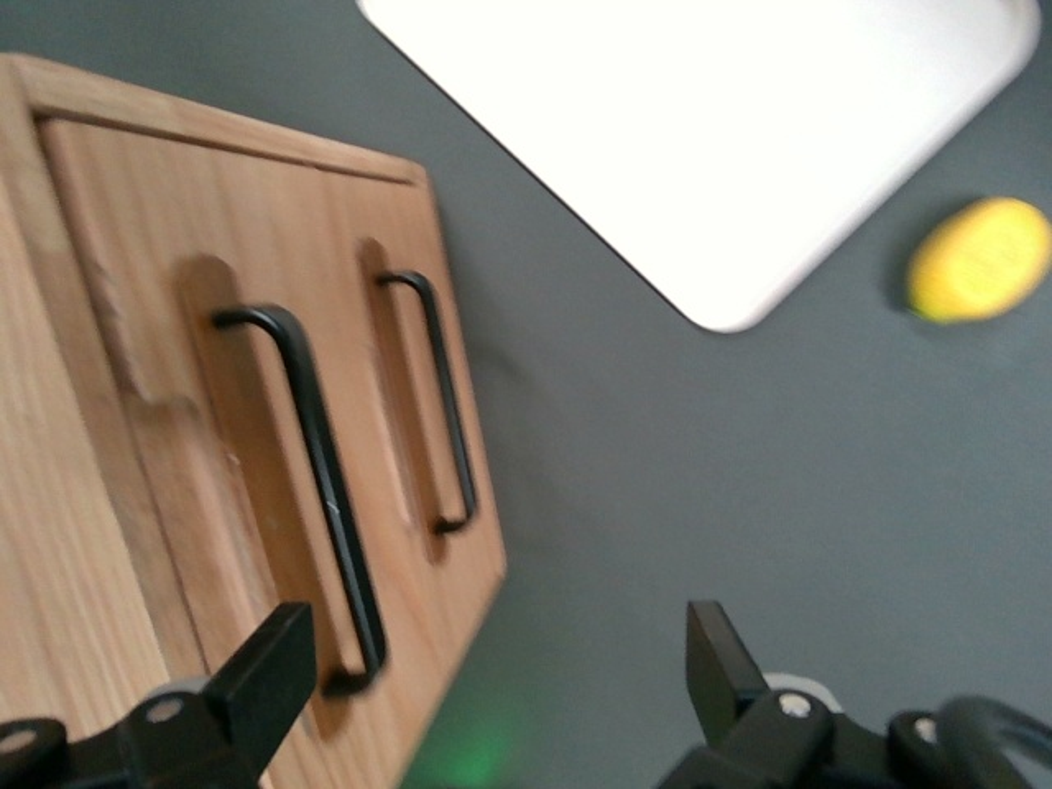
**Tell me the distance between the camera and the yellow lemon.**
Roughly 38.3 cm.

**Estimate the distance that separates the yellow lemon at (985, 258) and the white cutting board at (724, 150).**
Roughly 17.5 cm.

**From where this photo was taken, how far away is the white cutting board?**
Roughly 43.3 cm.

